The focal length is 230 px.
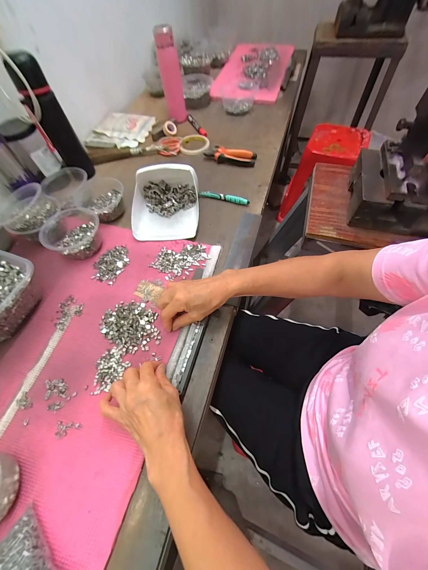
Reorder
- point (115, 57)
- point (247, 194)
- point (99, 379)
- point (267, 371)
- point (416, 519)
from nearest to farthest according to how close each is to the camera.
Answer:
point (416, 519) < point (99, 379) < point (267, 371) < point (247, 194) < point (115, 57)

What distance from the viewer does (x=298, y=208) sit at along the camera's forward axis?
817 mm

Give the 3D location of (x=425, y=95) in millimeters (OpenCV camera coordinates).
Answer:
(388, -347, 417)

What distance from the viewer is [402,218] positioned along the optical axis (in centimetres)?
51.1

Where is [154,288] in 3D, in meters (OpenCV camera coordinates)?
(-0.118, 0.008, 0.453)

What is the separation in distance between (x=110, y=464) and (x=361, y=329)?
1181mm

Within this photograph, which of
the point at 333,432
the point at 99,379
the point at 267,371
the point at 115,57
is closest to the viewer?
the point at 333,432

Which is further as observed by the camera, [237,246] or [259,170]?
[259,170]

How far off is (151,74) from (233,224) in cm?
78.0

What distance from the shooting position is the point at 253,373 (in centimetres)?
53.3

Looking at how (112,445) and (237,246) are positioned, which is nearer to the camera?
(112,445)

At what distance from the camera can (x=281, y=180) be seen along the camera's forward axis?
1.626 meters

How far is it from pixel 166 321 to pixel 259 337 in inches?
10.64

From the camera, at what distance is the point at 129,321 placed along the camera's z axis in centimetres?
40.4

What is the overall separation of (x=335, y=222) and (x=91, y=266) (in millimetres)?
584

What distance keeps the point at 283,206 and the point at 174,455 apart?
1.389 meters

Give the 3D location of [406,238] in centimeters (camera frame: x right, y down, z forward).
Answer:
(46.1, -11.2, 54.5)

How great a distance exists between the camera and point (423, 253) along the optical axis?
27.0 centimetres

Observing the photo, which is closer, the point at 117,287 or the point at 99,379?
the point at 99,379

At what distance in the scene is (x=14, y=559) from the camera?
0.828ft

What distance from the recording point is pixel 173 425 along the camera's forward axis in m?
0.278

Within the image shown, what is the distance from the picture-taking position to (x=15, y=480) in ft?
0.979

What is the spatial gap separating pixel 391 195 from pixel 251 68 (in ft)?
2.989
